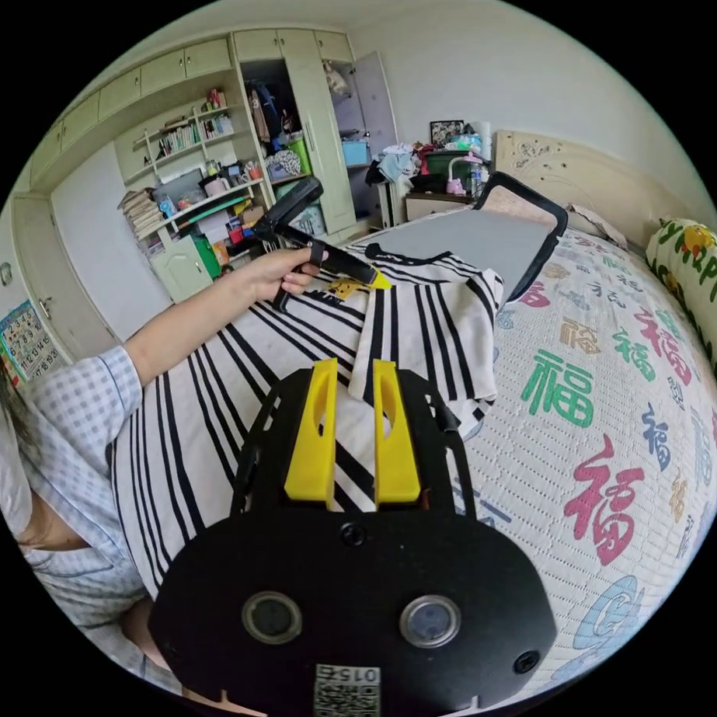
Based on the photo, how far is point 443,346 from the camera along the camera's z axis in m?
0.264

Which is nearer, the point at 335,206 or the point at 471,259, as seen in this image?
the point at 471,259

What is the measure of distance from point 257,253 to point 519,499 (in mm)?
2743

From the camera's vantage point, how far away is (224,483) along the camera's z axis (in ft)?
0.578

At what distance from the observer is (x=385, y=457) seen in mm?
68

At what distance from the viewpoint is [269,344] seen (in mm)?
327

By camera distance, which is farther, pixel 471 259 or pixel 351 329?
pixel 471 259

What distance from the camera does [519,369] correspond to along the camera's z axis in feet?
0.773

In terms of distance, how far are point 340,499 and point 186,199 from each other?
8.780ft

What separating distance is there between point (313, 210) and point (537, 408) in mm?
2707

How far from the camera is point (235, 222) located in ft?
6.465

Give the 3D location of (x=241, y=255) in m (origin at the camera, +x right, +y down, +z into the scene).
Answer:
(-1.411, -1.259, 2.278)

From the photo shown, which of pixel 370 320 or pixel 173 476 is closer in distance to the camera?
pixel 173 476

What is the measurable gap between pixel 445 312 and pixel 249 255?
282.6 cm

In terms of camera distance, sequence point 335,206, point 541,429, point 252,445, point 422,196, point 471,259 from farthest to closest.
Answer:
point 335,206, point 422,196, point 471,259, point 541,429, point 252,445

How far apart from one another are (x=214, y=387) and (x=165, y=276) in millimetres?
2256

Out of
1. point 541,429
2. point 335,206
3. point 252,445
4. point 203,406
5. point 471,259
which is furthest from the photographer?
point 335,206

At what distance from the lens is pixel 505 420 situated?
0.195m

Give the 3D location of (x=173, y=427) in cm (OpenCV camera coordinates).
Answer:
(-26.3, 9.6, 23.3)

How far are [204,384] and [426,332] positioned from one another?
339mm

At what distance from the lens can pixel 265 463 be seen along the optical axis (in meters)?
0.064

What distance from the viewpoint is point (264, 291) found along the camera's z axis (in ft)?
1.112

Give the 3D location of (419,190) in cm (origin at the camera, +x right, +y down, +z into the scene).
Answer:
(55.5, -150.0, 158.7)
